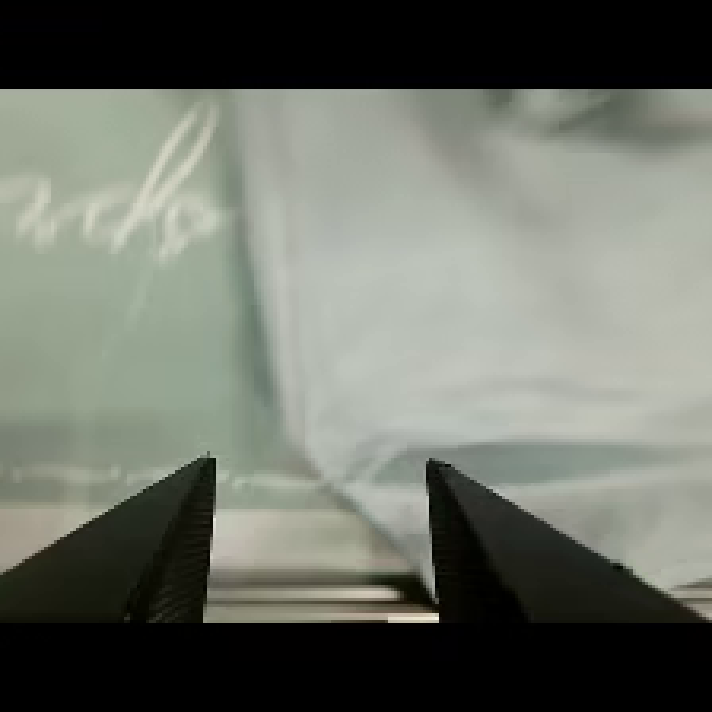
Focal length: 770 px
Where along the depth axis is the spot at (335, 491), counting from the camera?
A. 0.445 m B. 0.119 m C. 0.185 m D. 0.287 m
D. 0.287 m
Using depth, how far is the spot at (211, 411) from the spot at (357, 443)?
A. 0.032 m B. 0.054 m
B. 0.054 m
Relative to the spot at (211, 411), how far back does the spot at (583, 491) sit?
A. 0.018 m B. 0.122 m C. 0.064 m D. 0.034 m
C. 0.064 m
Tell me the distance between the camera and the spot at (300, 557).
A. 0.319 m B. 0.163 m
A. 0.319 m
